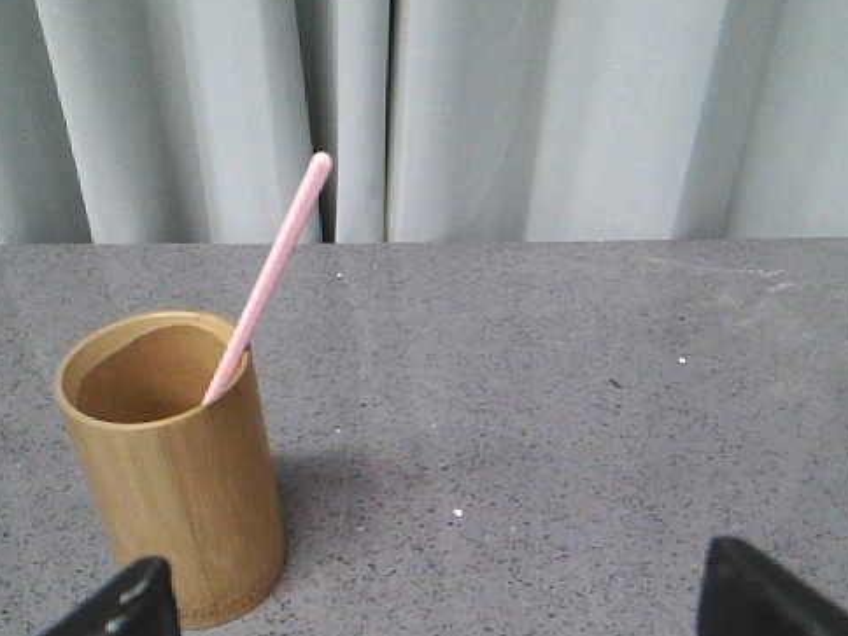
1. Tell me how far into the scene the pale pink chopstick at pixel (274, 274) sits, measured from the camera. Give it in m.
0.354 m.
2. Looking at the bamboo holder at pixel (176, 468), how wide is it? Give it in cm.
7.4 cm.
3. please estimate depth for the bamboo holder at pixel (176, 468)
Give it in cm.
34.6 cm.
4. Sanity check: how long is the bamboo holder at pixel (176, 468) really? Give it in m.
0.148 m.
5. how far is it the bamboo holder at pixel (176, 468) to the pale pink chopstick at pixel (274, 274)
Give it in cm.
8.8 cm.
